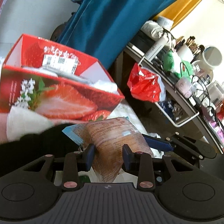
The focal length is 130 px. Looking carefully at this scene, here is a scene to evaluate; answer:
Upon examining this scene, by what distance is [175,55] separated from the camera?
57.4cm

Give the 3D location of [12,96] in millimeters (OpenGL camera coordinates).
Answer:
(-194, 32, -194)

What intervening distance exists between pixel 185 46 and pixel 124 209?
973 mm

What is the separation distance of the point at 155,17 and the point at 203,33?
448mm

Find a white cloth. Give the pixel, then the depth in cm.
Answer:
(24,122), 18.0 cm

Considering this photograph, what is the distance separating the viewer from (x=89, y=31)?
451 millimetres

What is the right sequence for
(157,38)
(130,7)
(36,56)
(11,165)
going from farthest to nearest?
(157,38)
(130,7)
(36,56)
(11,165)

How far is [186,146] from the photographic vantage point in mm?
173

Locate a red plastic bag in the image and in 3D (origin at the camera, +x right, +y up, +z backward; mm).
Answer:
(145, 88), at (133, 96, -499)

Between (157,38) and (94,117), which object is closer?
(94,117)

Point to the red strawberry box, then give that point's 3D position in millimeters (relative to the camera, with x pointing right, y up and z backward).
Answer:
(55,89), at (-111, 45, -236)

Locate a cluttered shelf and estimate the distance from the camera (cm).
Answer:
(187, 96), 47.0 cm

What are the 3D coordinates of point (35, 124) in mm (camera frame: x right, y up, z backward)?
(-133, -21, -195)

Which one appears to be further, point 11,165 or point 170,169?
point 11,165

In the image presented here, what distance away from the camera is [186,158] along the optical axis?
165 millimetres

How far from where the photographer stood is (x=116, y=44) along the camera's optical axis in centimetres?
51.0

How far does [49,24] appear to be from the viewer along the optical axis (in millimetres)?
1395

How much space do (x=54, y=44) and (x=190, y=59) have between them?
852mm

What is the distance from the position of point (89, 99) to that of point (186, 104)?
1.346 ft

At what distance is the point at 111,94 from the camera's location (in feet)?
1.030

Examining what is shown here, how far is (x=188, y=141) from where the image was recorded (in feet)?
0.603
